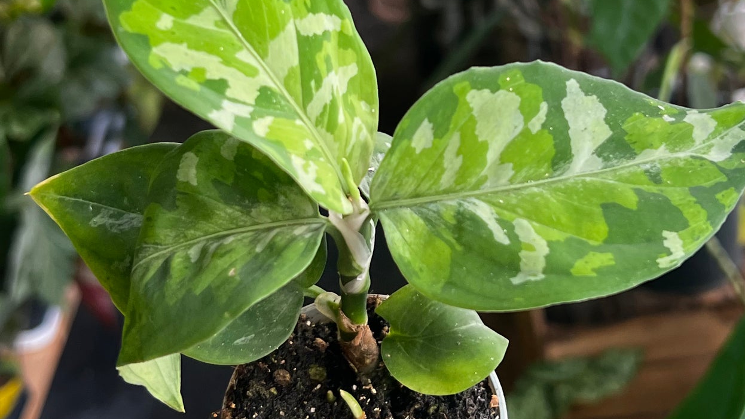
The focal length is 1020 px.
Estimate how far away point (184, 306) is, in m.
0.18
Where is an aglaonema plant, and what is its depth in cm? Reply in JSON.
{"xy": [336, 177], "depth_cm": 19.4}
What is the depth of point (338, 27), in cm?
20.0
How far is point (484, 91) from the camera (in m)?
0.20
